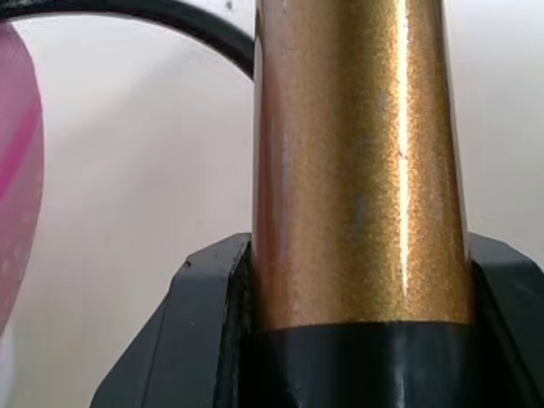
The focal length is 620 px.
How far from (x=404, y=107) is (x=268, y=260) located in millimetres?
25

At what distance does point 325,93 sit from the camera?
77 mm

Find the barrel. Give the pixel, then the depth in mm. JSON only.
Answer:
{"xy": [357, 94], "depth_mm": 76}

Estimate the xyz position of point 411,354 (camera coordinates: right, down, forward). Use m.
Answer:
(0.015, 0.016, 0.067)

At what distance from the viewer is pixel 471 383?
0.07m

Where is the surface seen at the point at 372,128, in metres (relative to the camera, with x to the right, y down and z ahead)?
(0.012, -0.009, 0.075)

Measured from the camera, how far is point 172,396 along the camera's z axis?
0.06 m

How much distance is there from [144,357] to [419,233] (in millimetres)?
34

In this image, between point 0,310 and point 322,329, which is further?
point 0,310

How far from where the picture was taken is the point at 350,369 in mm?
67

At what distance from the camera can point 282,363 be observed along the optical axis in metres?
0.07

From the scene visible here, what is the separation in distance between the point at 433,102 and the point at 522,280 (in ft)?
0.08

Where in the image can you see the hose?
(94, 10)

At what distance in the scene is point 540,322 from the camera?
6.7 cm

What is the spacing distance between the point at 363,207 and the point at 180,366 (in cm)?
2.7

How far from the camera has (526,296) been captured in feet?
0.23

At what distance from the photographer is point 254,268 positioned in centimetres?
8.0

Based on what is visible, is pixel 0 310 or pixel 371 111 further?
pixel 0 310

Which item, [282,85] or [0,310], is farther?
[0,310]
